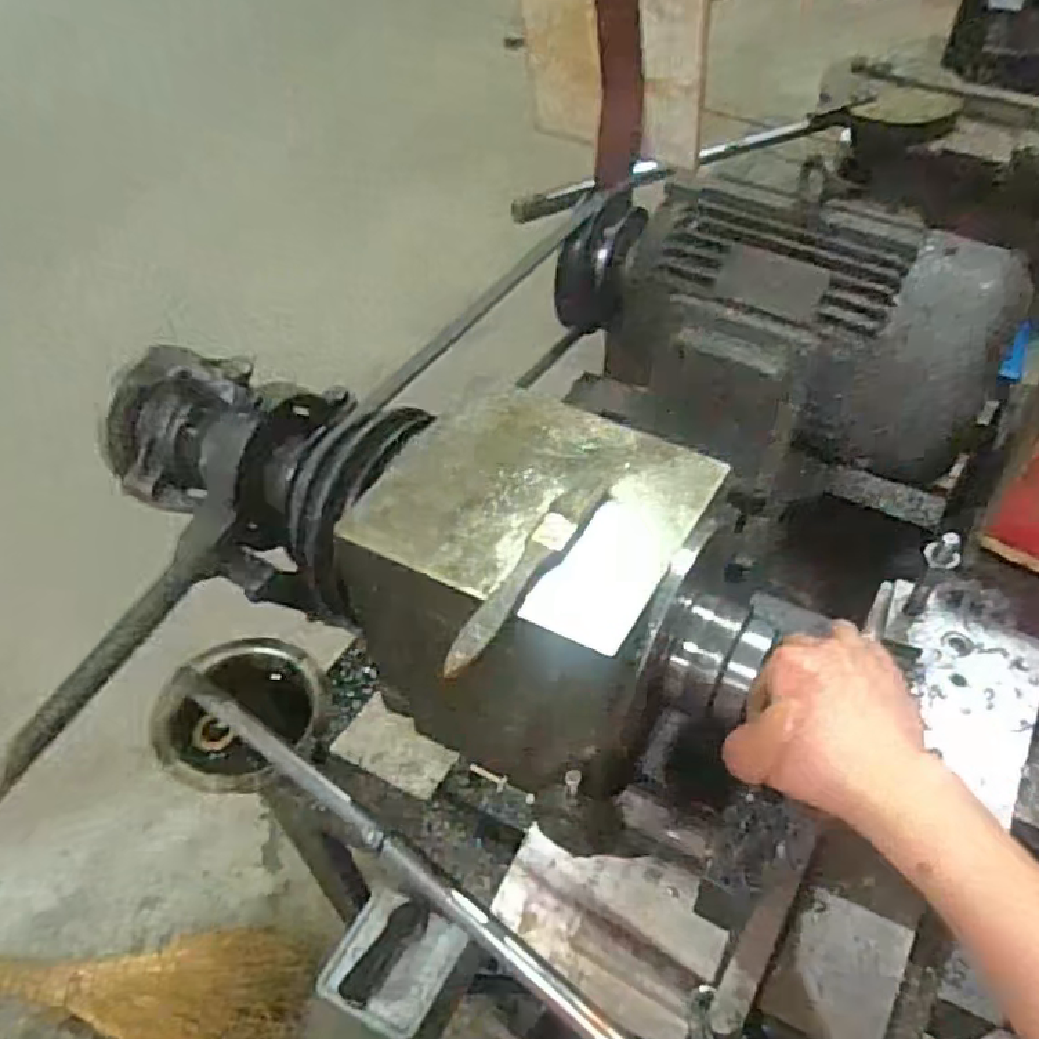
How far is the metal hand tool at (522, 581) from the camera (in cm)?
44.6
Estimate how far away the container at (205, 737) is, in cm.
68.7
